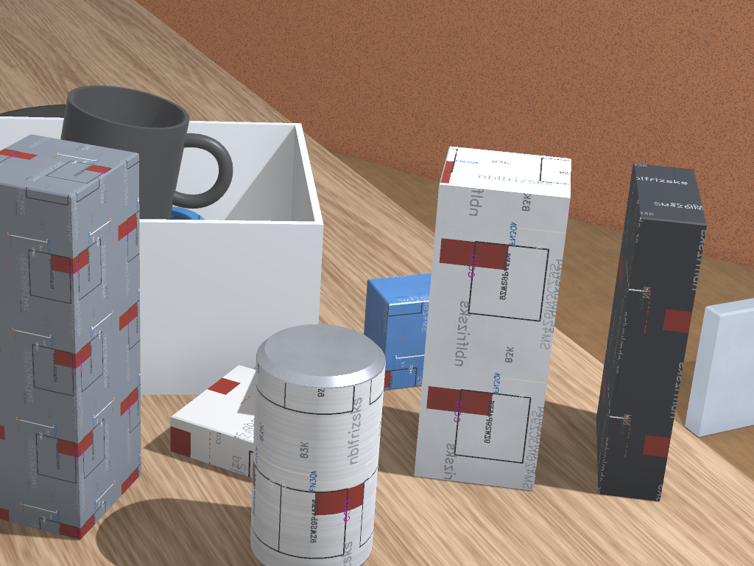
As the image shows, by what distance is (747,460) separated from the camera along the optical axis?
8.377ft

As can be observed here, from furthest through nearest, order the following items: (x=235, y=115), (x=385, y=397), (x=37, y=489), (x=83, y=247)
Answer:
(x=235, y=115) > (x=385, y=397) > (x=37, y=489) > (x=83, y=247)

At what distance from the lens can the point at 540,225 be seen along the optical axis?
774 millimetres

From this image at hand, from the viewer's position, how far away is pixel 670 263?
0.779 meters

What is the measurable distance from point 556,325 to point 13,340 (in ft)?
7.733

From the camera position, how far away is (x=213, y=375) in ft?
3.013

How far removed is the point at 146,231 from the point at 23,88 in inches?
27.15

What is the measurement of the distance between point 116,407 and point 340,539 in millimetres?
147

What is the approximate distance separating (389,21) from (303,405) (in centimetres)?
309.8

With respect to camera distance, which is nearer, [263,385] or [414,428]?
[263,385]

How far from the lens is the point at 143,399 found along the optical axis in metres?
0.912

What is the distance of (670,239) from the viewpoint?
77.3 cm

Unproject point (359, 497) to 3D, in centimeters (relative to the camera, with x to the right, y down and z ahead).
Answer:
(-0.9, 11.0, 73.4)

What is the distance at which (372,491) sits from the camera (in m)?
0.745

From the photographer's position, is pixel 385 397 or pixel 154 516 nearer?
pixel 154 516

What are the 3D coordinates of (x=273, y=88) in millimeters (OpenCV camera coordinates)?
(-290, -544, 3991)

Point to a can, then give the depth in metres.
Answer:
(316, 446), 0.710 metres

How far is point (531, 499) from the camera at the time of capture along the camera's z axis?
0.834 meters
